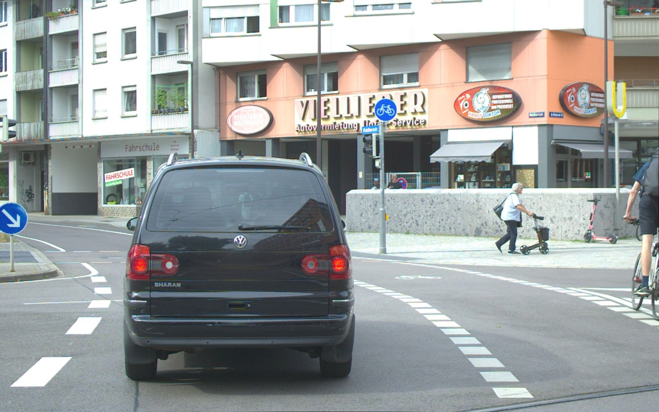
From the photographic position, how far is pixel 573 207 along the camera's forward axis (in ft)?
109

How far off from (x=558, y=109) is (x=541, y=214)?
45.7ft

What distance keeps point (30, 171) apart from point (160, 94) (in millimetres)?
12673

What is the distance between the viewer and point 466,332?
12120mm

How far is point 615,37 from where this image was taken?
4447 centimetres

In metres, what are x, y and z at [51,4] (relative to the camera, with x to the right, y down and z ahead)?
(-15.40, -10.91, 65.63)

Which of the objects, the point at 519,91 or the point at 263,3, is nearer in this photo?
the point at 519,91

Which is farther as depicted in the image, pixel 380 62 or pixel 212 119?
pixel 212 119

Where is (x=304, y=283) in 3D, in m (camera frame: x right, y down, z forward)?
(-0.15, 0.55, 8.01)

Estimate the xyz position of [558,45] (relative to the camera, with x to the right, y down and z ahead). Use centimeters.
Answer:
(821, -553, 4181)

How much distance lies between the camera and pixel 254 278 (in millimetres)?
8163

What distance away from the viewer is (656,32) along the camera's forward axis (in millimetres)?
44712

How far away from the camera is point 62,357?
10.1 metres

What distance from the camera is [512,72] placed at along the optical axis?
142 ft

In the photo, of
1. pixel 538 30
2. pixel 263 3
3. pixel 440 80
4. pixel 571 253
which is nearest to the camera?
pixel 571 253

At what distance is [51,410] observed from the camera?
26.2ft

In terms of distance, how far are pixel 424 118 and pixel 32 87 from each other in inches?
1094

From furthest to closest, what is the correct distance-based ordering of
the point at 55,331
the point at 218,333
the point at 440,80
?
the point at 440,80 → the point at 55,331 → the point at 218,333

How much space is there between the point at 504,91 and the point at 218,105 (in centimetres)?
1615

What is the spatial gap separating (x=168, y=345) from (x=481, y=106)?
36848mm

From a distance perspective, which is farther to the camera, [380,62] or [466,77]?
[380,62]

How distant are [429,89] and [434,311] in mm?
32544

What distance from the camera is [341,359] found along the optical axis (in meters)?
8.56
